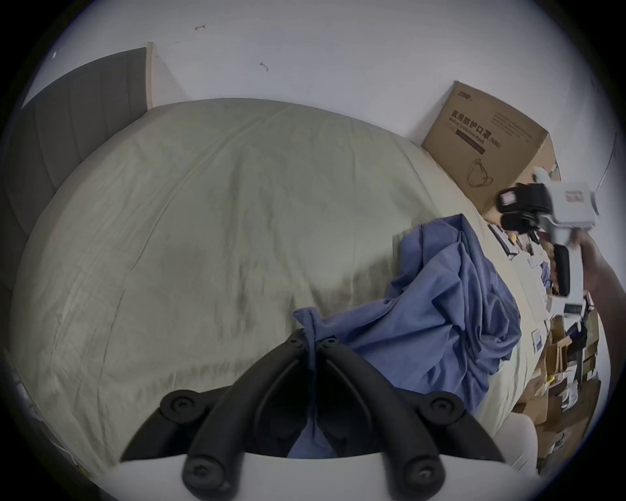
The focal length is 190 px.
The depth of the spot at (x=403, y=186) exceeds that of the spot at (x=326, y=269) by 7.3 inches.
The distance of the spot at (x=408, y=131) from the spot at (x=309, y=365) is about 46.1 inches.
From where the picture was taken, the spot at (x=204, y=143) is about 12.4 inches away.
